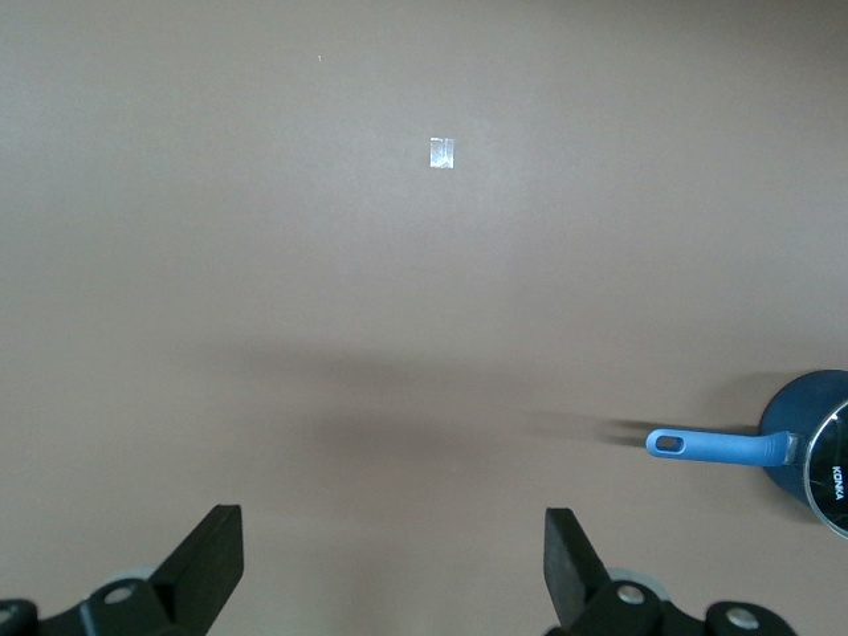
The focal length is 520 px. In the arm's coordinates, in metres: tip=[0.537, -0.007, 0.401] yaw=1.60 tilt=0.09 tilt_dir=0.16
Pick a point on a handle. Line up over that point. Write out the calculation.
Handle: at (667, 443)
Going straight down, the gripper lands at: (414, 315)
Offset right in the image ≈ 0.250 m
Offset up in the image ≈ -0.118 m
Image right, in the arm's axes = (cos(yaw), sin(yaw)) = (cos(1.60), sin(1.60)) = (-0.029, 1.000)
Image up, in the arm's axes = (-sin(yaw), cos(yaw)) = (-1.000, -0.029)
Move = offset right × image right + offset up × image up = 0.250 × (-0.029, 1.000) + (-0.118) × (-1.000, -0.029) = (0.111, 0.253) m
New position = tip + move = (0.537, -0.007) + (0.111, 0.253) = (0.648, 0.246) m
Distance to move = √(0.111² + 0.253²) = 0.276 m
Lined up to begin with (within 0.02 m)? 0.276 ≥ 0.02, so no
